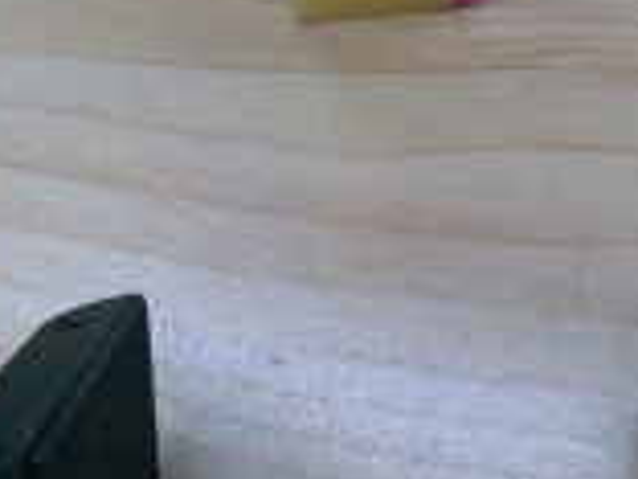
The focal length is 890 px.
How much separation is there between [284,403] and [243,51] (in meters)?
0.06

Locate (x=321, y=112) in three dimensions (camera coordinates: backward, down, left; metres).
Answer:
(-0.138, -0.019, 0.000)

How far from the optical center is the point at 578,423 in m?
0.11

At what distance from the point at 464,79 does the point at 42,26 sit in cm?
6.8

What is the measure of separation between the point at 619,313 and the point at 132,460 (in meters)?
0.07

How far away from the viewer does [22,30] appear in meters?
0.15

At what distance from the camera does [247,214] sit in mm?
128

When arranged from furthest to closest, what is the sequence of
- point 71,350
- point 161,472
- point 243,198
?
point 243,198 > point 161,472 > point 71,350

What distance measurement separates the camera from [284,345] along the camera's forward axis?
116mm

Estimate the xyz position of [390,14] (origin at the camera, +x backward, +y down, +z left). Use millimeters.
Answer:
(-148, -36, -12)

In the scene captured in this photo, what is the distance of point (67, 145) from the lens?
0.14m

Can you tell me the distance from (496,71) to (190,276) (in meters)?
0.06

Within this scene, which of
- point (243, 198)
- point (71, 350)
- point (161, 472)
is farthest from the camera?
point (243, 198)

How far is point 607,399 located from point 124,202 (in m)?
0.07

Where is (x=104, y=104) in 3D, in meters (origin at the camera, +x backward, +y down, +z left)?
(-0.139, -0.020, 0.033)

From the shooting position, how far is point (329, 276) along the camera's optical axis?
0.12 meters

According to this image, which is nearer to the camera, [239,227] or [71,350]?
[71,350]

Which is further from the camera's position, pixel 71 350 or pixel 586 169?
pixel 586 169

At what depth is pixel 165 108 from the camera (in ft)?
0.46

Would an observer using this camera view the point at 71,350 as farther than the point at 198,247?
No

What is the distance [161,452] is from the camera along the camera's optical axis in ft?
0.35

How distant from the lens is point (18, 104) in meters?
0.14

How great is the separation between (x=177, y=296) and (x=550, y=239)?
52 mm
